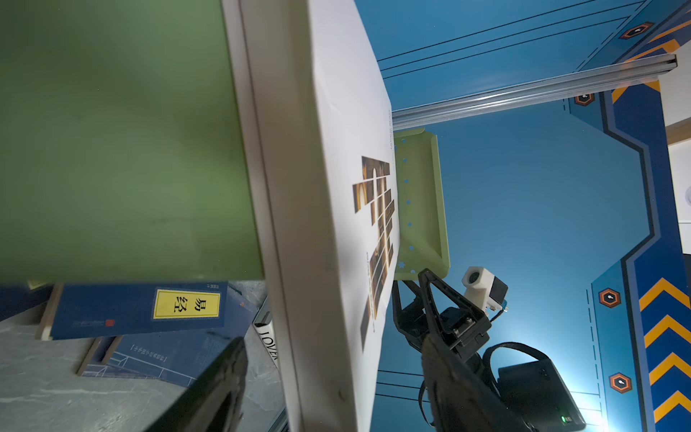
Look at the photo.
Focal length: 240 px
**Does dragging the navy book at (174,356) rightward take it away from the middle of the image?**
no

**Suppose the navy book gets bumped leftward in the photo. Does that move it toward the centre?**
no

